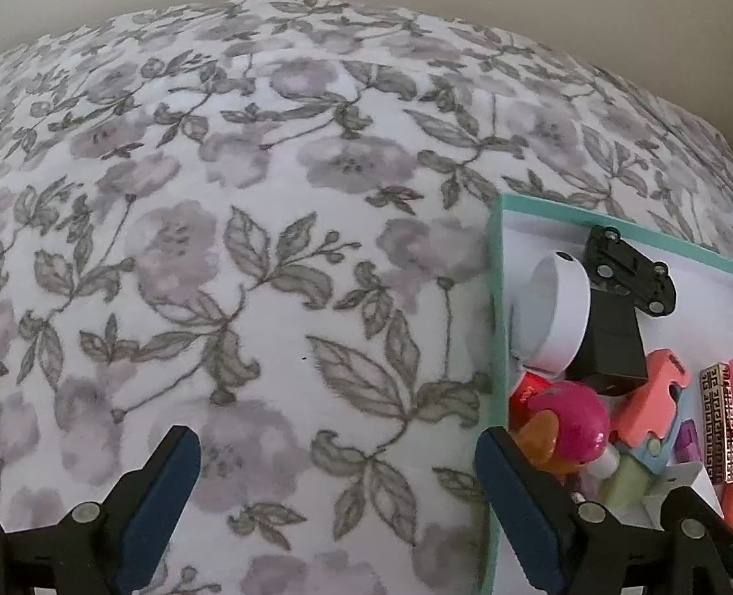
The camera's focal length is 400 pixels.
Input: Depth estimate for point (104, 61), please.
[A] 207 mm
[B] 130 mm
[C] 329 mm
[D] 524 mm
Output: [C] 329 mm
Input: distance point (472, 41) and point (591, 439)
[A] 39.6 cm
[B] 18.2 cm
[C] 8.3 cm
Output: [A] 39.6 cm
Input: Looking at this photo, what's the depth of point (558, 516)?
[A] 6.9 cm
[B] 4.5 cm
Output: [A] 6.9 cm
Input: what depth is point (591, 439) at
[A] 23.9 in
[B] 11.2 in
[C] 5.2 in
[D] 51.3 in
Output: [C] 5.2 in
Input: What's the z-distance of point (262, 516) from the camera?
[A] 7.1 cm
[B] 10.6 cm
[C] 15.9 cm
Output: [C] 15.9 cm
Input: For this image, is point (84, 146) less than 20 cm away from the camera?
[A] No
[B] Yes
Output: [A] No
